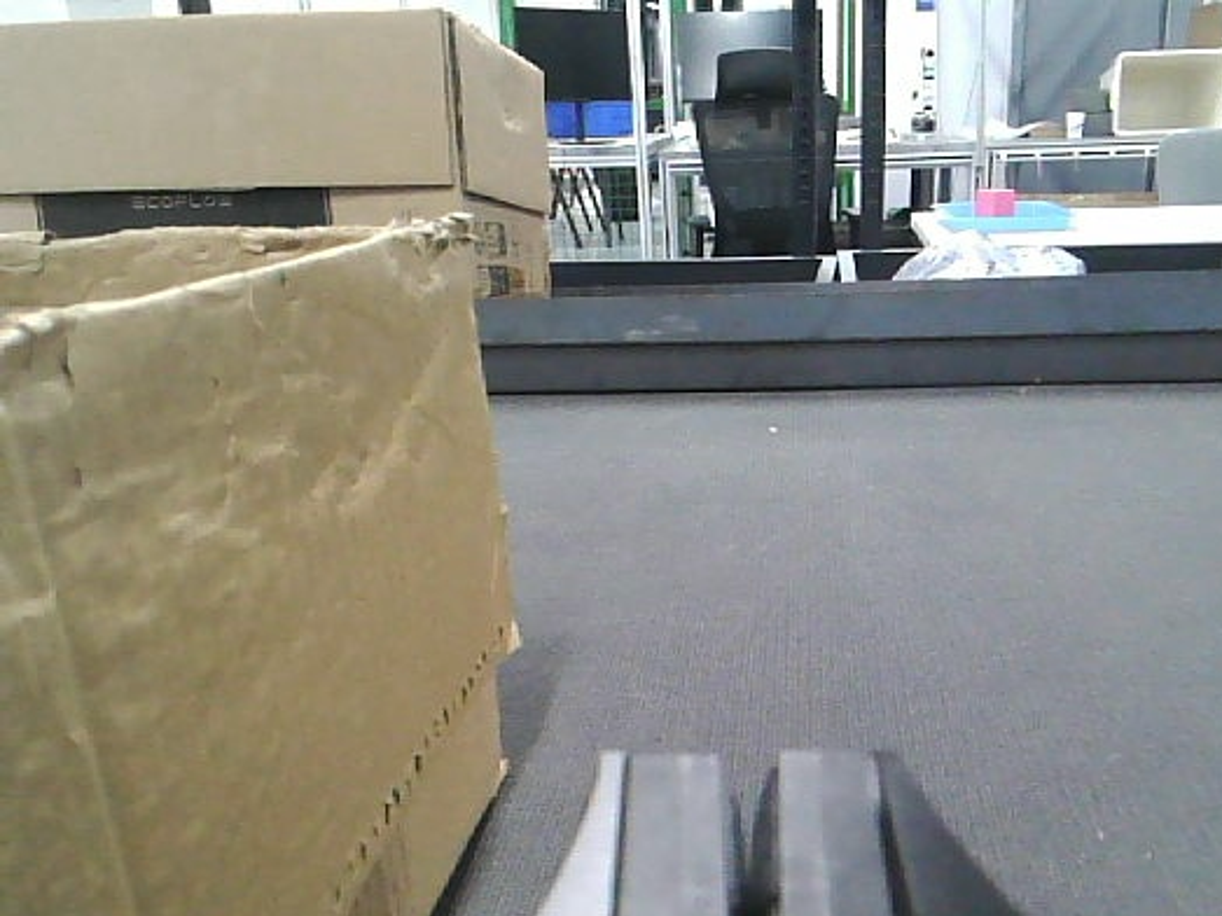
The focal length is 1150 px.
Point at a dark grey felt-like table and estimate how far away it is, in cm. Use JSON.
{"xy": [1052, 608], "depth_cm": 54.6}
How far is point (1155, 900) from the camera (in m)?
0.350
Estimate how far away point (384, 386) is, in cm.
29.3
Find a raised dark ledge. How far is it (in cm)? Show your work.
Location: (982, 351)
Edges: (986, 281), (989, 384)
Span in pixels = √((989 - 986)² + (384 - 281)²) = 103 px
True span ≈ 8.4 cm
Distance = focal length · true span / span in pixels = 1150 · 8.4 / 103 = 93.8 cm
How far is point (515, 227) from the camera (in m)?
1.037
